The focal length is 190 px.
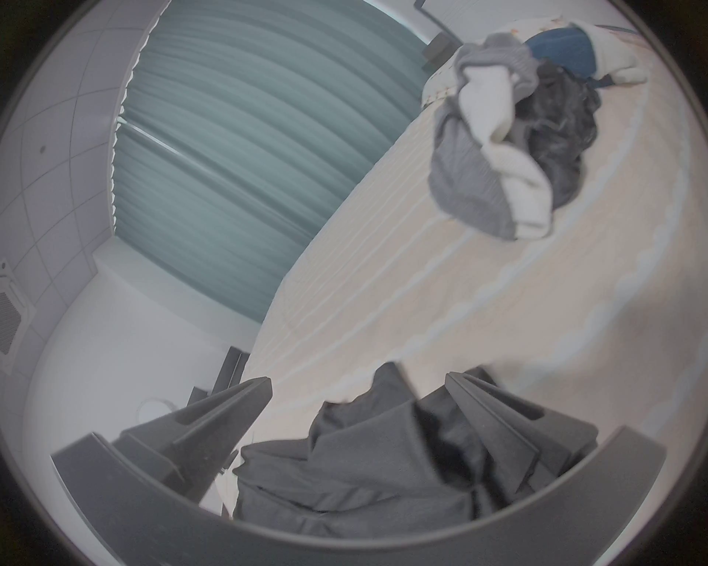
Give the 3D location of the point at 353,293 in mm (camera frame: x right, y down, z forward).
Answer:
(0, 18, 355)

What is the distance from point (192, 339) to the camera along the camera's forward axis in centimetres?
186.8

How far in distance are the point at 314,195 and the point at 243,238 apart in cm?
82.0

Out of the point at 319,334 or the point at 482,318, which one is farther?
the point at 319,334

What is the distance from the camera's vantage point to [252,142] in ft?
3.565

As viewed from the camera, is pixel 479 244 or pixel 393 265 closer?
pixel 479 244

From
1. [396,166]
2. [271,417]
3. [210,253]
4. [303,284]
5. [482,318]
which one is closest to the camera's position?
[482,318]

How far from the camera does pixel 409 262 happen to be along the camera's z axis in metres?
0.264

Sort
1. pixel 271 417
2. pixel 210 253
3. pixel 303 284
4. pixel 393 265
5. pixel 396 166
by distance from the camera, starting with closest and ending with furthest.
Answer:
pixel 393 265 < pixel 271 417 < pixel 396 166 < pixel 303 284 < pixel 210 253

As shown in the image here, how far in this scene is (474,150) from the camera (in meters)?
0.141

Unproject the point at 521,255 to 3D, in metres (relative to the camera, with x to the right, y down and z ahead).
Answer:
(0.147, -0.024, 0.132)

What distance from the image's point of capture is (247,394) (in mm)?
68

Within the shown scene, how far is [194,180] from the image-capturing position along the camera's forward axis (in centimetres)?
121.6

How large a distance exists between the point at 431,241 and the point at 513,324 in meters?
0.158

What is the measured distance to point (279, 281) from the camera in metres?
1.983

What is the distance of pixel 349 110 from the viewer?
98.9cm

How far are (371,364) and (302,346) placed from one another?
26.1 cm

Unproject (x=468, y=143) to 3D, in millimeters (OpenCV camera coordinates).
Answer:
(114, -139, 145)

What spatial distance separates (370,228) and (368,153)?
105.1cm

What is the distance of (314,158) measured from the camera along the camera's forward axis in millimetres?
1199

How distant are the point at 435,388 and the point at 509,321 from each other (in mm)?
81

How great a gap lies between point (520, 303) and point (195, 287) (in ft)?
9.464
